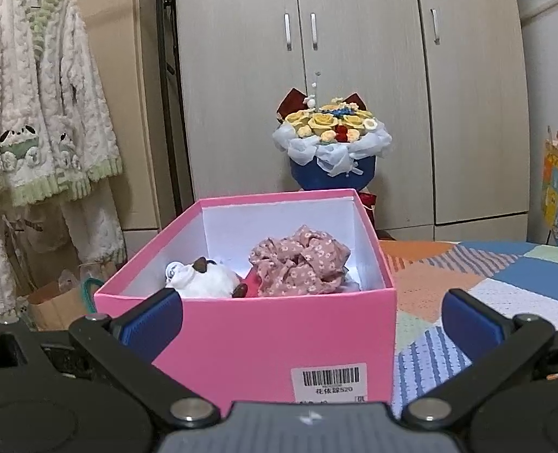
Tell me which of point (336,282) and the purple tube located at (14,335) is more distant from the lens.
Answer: I can't answer that: there isn't a purple tube in the photo.
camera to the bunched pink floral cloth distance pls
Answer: 37.3 cm
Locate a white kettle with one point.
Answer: This photo doesn't show any white kettle.
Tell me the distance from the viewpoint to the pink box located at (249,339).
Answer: 24.8 cm
